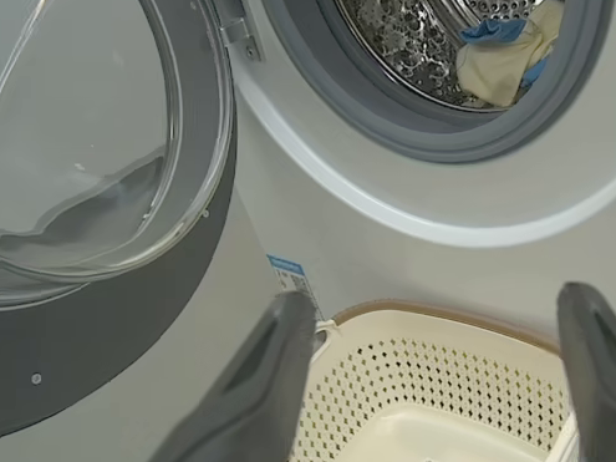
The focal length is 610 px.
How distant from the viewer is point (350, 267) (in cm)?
70.1

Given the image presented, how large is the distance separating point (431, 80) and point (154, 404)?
1.815ft

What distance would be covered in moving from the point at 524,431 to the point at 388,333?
0.567 ft

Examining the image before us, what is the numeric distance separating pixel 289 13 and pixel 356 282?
0.301m

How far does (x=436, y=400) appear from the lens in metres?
0.666

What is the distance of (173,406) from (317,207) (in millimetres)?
340

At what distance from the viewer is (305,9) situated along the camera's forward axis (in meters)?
0.574

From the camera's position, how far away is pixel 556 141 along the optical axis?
44.0 centimetres

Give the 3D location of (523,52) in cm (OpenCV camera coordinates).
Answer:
(18.8, -15.8, 51.6)

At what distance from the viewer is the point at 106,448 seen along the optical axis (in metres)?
0.813

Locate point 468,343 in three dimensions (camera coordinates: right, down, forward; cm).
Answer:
(16.1, 11.4, 60.7)

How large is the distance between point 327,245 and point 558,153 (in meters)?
0.321

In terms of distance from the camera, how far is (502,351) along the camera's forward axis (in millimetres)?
576

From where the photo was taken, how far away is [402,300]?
0.664m

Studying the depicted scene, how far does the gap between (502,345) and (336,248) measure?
0.714ft

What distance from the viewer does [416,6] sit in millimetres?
598

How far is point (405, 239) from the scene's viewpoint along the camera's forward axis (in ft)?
1.983

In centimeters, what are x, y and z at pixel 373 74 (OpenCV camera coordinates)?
(6.3, -15.1, 59.0)
